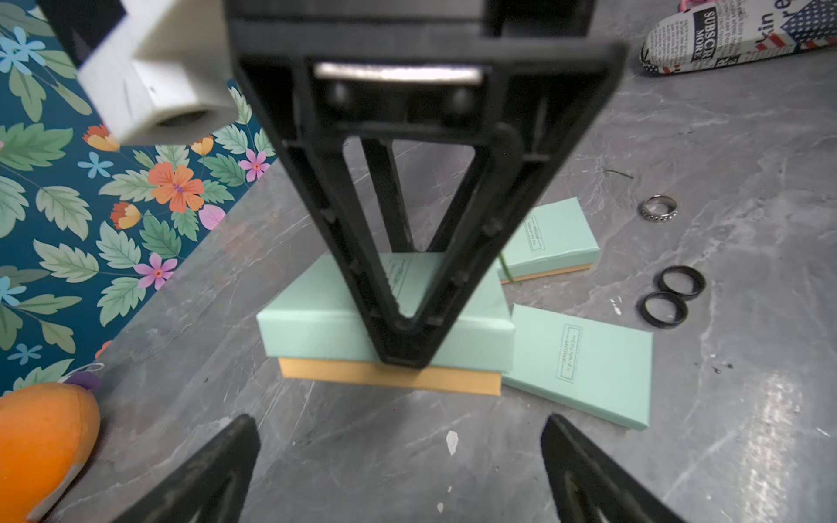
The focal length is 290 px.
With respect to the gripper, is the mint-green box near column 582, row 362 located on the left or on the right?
Right
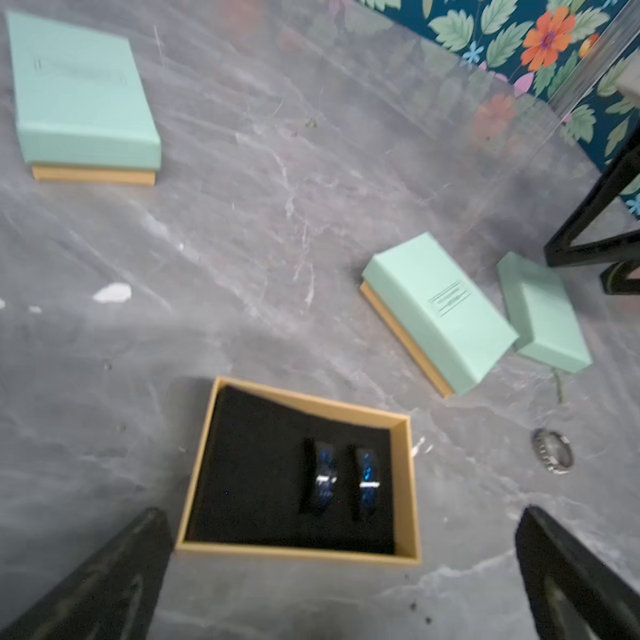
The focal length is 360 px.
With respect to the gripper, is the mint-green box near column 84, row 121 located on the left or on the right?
Left
